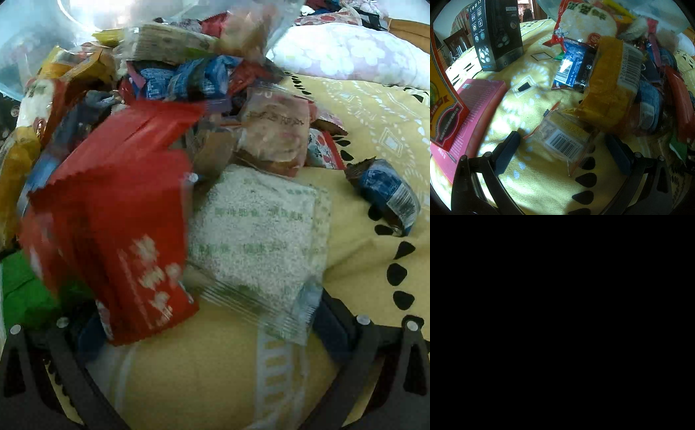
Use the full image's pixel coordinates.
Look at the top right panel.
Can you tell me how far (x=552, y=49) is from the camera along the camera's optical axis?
231mm

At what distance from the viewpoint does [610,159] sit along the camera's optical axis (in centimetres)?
8.4

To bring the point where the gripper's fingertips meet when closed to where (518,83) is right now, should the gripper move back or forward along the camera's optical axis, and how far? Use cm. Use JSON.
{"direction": "forward", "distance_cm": 2.9}

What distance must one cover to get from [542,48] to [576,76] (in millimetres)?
181

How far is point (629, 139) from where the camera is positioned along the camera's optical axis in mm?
93

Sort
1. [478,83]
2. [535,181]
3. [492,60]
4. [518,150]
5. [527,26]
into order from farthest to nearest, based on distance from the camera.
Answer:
[527,26] > [492,60] > [478,83] > [518,150] > [535,181]

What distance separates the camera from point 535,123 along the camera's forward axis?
11.4 cm

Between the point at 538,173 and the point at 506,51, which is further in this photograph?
the point at 506,51

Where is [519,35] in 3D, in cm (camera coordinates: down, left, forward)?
(-17.7, 10.3, 19.4)

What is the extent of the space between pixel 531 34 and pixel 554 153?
1.573ft

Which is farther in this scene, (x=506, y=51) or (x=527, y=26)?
(x=527, y=26)

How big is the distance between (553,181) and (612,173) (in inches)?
2.29

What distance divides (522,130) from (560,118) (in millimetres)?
47

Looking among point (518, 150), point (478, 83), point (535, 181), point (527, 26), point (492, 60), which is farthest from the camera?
point (527, 26)

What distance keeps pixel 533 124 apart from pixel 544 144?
0.101 ft

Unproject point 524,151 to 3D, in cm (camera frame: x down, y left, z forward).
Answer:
(4.9, 3.8, 9.5)

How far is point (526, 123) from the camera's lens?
115 millimetres

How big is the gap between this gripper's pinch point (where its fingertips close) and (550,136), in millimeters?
37

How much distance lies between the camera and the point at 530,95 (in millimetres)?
141

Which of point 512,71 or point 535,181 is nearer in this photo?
point 535,181

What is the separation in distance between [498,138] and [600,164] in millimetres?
120

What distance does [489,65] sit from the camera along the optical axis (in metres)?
0.17

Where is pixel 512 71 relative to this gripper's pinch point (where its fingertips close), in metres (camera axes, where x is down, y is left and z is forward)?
(-0.106, 0.099, 0.053)

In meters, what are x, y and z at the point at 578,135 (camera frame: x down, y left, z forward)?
(0.029, -0.017, 0.095)

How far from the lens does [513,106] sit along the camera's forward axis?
0.13 meters

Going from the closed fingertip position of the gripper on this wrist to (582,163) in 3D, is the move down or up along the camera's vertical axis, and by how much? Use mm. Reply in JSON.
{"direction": "down", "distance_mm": 21}

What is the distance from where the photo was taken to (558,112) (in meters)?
0.11
